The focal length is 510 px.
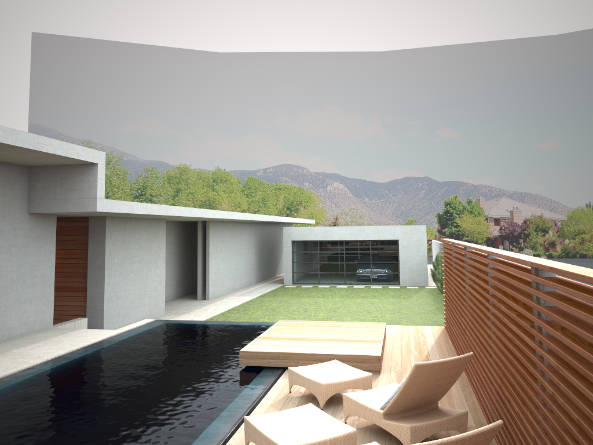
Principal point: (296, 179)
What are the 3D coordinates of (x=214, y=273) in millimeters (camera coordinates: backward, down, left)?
(-19870, 3658, 3182)

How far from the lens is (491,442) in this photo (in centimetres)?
468

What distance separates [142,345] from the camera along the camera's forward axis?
8.93m

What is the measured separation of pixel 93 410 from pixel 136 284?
28.3ft

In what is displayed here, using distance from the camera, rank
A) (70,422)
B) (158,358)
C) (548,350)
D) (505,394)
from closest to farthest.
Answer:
(548,350)
(505,394)
(70,422)
(158,358)

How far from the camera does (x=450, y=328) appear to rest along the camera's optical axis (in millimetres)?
9011

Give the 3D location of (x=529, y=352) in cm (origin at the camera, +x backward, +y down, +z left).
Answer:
(-334, 113, -152)

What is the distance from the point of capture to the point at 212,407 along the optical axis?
5710 millimetres

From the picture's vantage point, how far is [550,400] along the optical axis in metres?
2.92

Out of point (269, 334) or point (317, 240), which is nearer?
point (269, 334)

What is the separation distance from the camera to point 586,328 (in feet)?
7.82

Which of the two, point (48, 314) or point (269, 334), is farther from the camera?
point (48, 314)

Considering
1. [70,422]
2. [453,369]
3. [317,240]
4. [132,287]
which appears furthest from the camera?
[317,240]

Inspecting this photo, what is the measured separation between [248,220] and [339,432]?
16340 millimetres

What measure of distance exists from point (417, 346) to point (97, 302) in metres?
7.96

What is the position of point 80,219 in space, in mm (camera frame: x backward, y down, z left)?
(-13083, 1017, 5515)

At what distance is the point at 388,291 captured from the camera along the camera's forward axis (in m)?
21.5

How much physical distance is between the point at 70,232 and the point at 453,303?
9.59m

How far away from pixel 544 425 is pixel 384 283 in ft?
70.2

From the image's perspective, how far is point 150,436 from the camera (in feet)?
16.2

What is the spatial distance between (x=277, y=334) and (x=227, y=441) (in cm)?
361

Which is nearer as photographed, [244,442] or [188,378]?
[244,442]

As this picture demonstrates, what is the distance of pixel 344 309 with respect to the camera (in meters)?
16.6
